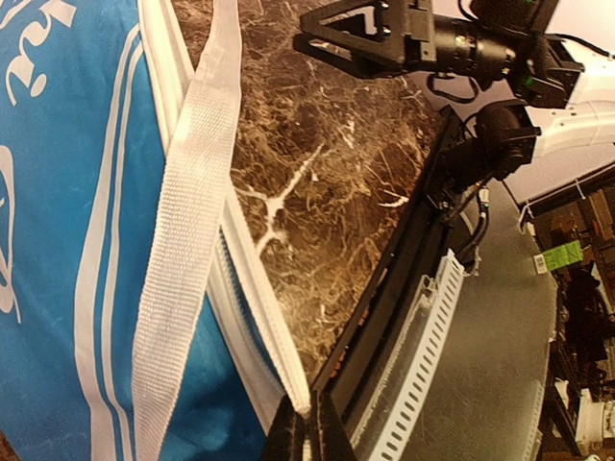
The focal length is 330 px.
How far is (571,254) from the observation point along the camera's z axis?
52.2cm

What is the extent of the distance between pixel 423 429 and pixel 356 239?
0.679ft

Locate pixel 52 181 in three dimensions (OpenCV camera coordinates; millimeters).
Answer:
(-161, -32, 172)

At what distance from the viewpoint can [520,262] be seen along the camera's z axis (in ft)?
1.753

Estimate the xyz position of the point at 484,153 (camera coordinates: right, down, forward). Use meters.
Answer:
(0.233, -0.099, 0.362)

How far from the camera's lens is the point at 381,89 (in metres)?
0.441

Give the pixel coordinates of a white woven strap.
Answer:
[183,269]

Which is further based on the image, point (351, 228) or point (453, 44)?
point (351, 228)

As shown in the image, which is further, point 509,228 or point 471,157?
point 509,228

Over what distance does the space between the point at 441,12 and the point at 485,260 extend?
0.438 meters

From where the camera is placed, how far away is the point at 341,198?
0.316 meters

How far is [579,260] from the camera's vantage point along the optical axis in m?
0.508

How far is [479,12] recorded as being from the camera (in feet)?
0.673

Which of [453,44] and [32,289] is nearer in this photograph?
[32,289]

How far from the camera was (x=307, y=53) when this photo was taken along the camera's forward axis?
0.285m

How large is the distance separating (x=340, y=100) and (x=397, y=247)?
7.31 inches

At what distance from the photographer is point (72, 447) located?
0.425ft

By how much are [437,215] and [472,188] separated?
0.358 feet
